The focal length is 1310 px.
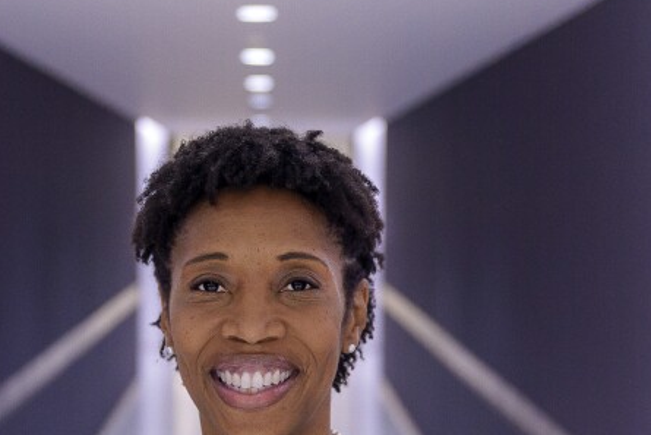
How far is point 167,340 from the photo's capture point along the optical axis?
5.31 ft

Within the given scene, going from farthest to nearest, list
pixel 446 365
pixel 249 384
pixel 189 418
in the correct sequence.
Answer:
pixel 189 418 > pixel 446 365 > pixel 249 384

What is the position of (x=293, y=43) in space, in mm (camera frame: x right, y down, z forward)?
(-165, -884, 6672)

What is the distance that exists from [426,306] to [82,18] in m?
5.45

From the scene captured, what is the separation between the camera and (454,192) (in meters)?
8.88

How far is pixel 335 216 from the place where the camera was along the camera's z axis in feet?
5.16

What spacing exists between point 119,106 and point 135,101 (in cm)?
57

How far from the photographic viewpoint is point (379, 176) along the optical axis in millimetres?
13993

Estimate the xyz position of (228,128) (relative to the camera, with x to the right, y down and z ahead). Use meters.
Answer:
(-0.12, -0.11, 1.64)

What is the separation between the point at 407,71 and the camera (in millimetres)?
8028

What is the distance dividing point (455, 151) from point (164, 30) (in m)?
3.12

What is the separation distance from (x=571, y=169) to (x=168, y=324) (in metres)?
4.29

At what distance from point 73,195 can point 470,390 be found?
3.03 meters

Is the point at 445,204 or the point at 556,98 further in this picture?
the point at 445,204

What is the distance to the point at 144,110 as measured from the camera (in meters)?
11.0

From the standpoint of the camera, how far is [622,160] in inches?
193

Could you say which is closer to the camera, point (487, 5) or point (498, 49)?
point (487, 5)

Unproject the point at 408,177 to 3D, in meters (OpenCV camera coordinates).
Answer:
(0.72, -0.34, 11.37)

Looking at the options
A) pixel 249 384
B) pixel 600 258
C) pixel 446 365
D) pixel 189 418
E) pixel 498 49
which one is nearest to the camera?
pixel 249 384

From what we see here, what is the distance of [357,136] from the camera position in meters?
15.9

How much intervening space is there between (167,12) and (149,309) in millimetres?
11413

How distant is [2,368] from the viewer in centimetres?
660

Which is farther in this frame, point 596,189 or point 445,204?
point 445,204
